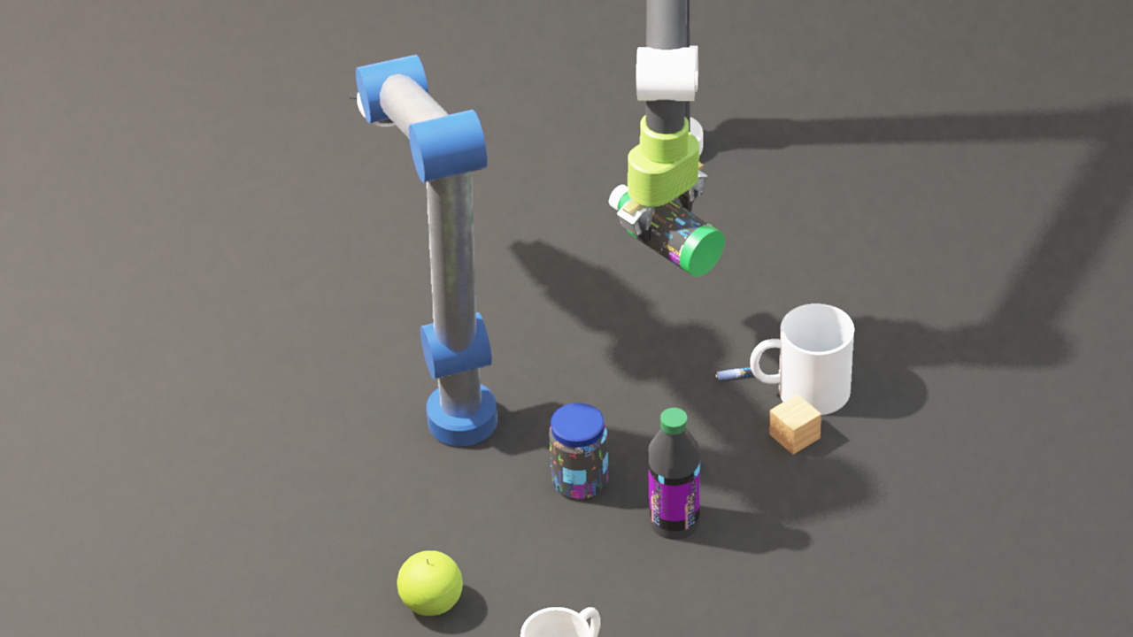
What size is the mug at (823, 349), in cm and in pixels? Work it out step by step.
Real size ≈ 12.9 cm
Edge pixels: (780, 397), (851, 320)
Size in the image = √((851 - 780)² + (397 - 320)²) = 105 px
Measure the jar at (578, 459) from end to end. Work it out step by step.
Real size ≈ 11.5 cm
Edge pixels: (577, 403), (580, 497)
Size in the image = √((580 - 577)² + (497 - 403)²) = 94 px
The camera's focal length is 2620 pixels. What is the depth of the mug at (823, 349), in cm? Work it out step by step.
Distance = focal length · real size / size in the image = 2620 · 12.9 / 105 = 321.9 cm
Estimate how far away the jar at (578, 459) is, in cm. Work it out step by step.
Distance = focal length · real size / size in the image = 2620 · 11.5 / 94 = 320.5 cm
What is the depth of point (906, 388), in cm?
324.5
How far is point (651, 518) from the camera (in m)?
3.080
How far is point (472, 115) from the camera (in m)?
2.841
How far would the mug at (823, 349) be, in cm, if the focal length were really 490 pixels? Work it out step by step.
Distance = focal length · real size / size in the image = 490 · 12.9 / 105 = 60.2 cm
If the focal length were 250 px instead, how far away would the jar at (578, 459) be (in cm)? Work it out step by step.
Distance = focal length · real size / size in the image = 250 · 11.5 / 94 = 30.6 cm
